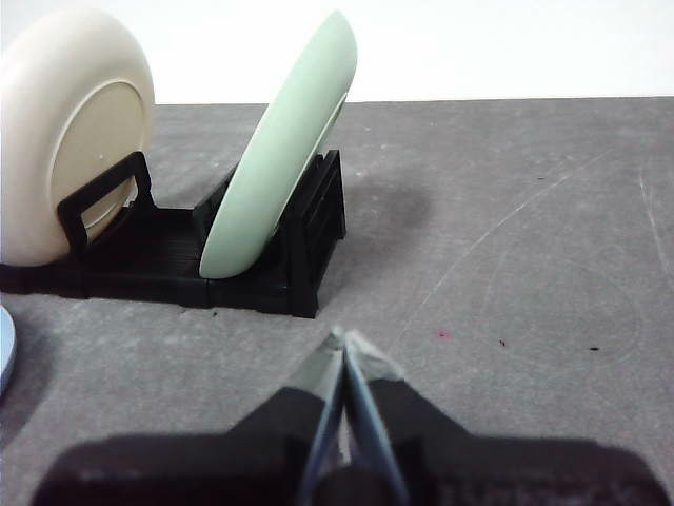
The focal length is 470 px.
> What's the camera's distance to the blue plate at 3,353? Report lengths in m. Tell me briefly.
The blue plate at 3,353 appears at a camera distance of 0.283 m.
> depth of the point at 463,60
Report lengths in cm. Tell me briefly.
The point at 463,60 sits 71.7 cm from the camera.
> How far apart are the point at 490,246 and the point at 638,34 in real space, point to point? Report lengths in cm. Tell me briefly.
The point at 638,34 lies at a distance from the point at 490,246 of about 48.9 cm.
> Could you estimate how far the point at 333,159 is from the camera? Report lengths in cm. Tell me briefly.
The distance from the camera to the point at 333,159 is 37.1 cm.
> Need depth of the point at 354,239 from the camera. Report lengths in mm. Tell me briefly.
Measured from the camera, the point at 354,239 is 415 mm away.
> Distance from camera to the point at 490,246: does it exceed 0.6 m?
No
